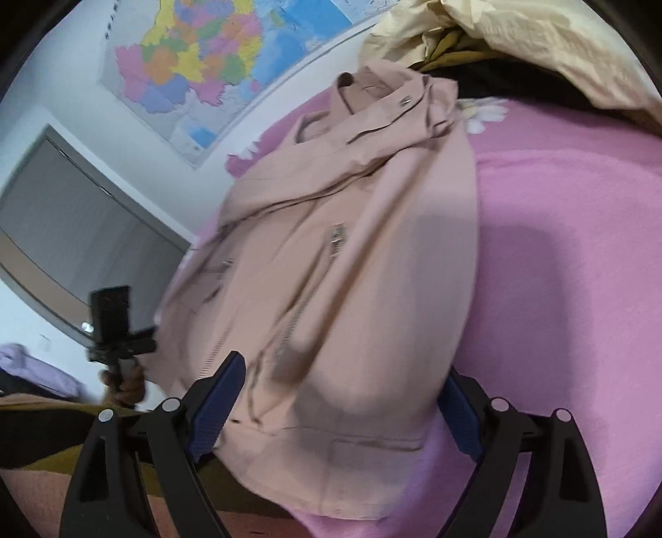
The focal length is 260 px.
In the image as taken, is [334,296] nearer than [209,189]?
Yes

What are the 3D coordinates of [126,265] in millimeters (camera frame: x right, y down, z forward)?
(-1224, -120, 1145)

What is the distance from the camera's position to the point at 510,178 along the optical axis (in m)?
0.128

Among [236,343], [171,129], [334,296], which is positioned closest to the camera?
[334,296]

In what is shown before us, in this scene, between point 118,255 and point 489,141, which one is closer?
point 489,141

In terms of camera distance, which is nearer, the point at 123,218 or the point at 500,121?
the point at 500,121

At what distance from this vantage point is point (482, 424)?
0.061 m

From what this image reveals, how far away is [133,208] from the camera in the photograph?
1122 mm

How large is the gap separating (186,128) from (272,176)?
0.615m

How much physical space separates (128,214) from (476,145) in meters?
1.662

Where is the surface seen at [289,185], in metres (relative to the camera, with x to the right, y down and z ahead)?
(-0.047, -0.109, 0.260)

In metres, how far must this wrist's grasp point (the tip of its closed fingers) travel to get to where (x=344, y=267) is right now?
0.052

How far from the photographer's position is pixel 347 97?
285mm

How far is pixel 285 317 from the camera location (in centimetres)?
17.7

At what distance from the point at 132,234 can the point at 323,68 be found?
1.425m

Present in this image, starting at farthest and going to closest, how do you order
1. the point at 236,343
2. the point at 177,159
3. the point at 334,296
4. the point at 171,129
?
the point at 177,159
the point at 171,129
the point at 236,343
the point at 334,296

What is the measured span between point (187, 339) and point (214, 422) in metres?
0.255

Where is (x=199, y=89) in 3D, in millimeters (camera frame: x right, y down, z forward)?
(-346, -511, 445)

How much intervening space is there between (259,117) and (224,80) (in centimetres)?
14.0

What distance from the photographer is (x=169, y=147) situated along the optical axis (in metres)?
0.708

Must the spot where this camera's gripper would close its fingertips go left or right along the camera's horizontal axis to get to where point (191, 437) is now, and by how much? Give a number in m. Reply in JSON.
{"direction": "left", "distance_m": 0.046}

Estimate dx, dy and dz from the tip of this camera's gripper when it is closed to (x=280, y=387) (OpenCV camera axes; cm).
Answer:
(-3.2, 2.5, 1.3)

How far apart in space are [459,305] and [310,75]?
0.508 m

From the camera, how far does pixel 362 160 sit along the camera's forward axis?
19.8cm

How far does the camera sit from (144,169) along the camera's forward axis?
0.899 metres

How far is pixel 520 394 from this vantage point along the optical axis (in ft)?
0.252

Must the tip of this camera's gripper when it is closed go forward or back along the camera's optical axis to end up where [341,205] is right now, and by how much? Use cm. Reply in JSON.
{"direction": "forward", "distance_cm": 8.1}
